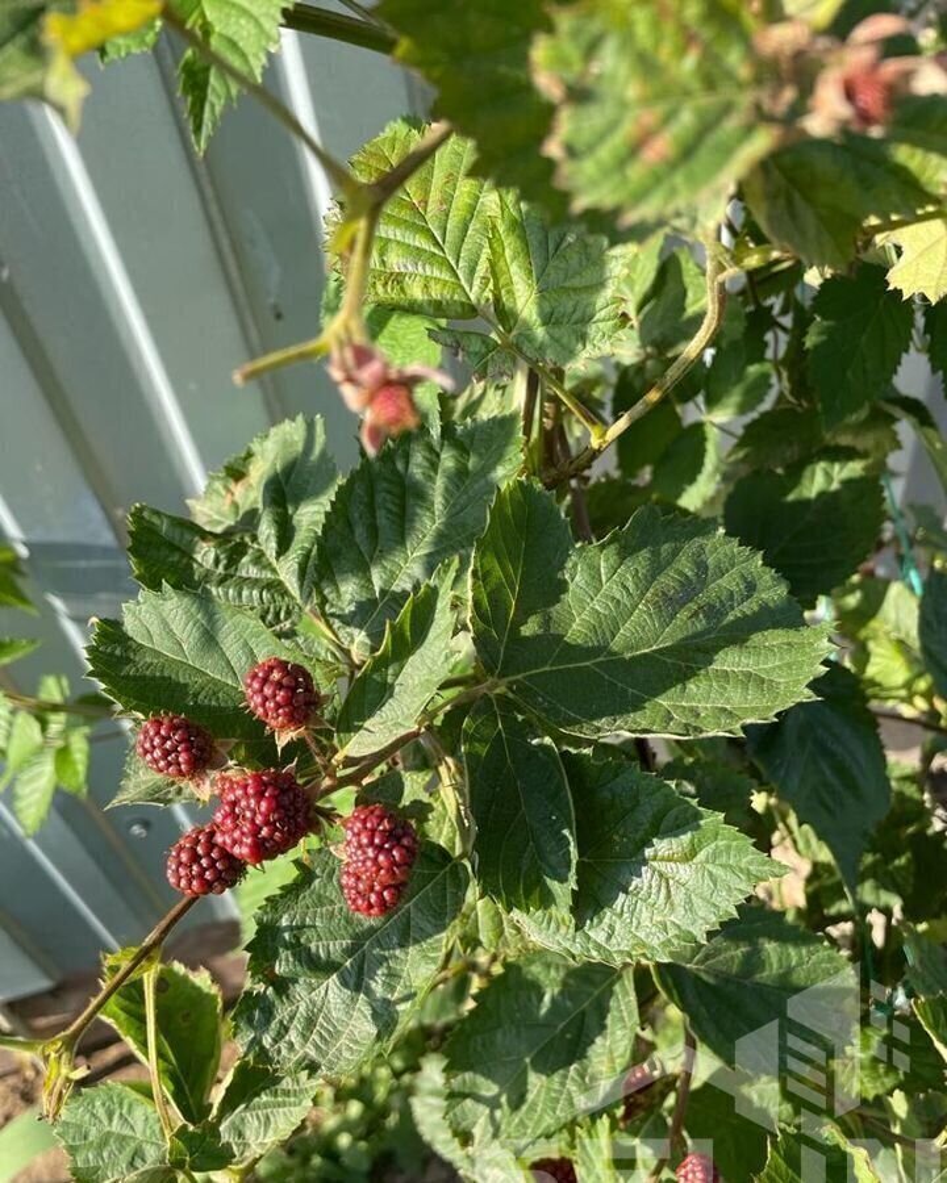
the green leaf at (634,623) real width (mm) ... 47
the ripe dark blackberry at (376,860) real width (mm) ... 13
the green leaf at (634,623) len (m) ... 0.074
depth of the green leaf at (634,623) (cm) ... 29.3
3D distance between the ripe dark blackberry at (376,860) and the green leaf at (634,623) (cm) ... 7.3
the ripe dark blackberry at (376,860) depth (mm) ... 269
